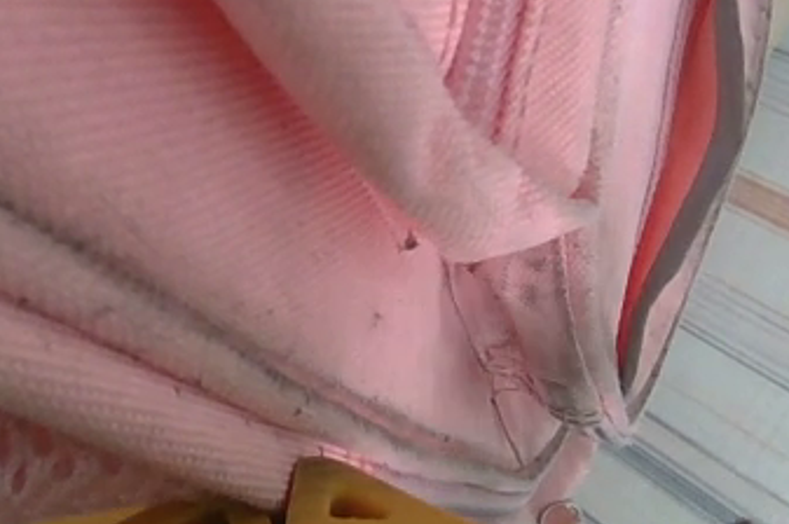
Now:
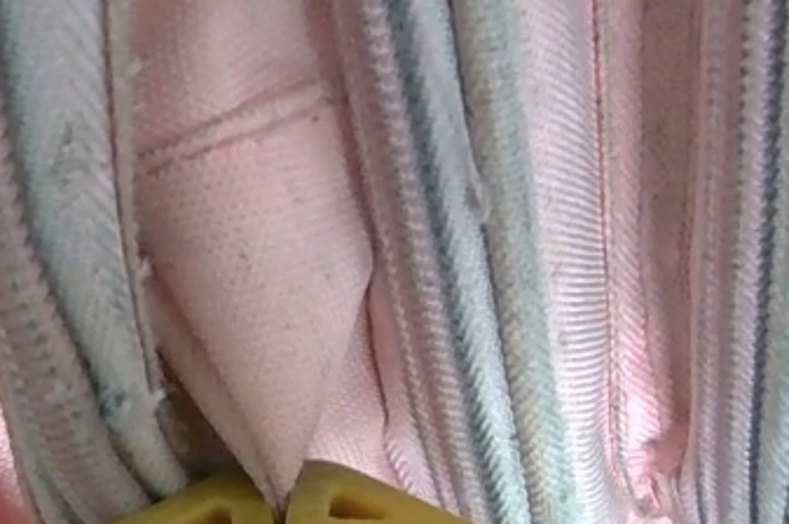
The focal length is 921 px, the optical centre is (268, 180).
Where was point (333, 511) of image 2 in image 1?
on the gripper
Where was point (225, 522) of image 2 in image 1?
on the gripper
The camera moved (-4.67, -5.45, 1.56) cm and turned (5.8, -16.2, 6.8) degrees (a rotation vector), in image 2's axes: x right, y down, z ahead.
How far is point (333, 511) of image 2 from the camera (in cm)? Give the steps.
In image 1: it moves with the camera, so can't triangulate
Estimated depth ~ 8.2 cm
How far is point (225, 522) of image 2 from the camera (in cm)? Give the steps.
In image 1: it moves with the camera, so can't triangulate
Estimated depth ~ 8.1 cm
